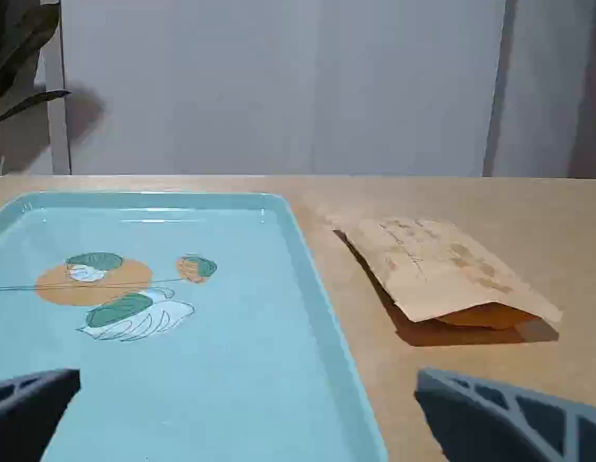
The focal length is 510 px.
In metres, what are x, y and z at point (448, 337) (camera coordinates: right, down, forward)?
(0.083, 0.058, 0.279)

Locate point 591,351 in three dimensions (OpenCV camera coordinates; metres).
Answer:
(0.161, 0.065, 0.272)

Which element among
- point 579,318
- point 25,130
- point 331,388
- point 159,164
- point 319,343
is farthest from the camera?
point 159,164

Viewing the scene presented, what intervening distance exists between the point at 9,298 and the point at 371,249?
0.747 feet

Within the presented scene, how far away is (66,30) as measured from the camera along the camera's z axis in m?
1.437

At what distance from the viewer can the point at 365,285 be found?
1.094 ft

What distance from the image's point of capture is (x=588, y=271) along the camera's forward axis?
0.378 metres

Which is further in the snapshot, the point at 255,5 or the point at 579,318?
the point at 255,5

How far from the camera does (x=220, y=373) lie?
0.747 feet

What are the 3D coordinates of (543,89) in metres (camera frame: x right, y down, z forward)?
(0.873, -0.498, 1.786)

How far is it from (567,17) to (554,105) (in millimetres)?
306

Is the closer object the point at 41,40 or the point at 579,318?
the point at 579,318

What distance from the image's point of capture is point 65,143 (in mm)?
1494

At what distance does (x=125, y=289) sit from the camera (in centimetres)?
29.5

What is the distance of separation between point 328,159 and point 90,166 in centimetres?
76.0

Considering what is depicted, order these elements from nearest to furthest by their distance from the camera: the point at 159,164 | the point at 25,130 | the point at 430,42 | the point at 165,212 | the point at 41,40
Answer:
the point at 165,212
the point at 41,40
the point at 25,130
the point at 430,42
the point at 159,164

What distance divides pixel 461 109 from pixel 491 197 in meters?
1.106

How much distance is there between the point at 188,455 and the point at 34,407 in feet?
0.346

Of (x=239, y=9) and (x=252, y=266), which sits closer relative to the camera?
(x=252, y=266)

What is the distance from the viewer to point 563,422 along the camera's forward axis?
80mm

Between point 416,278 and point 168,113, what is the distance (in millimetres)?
1416

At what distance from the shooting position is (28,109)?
131.6cm

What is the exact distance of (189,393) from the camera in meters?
0.214
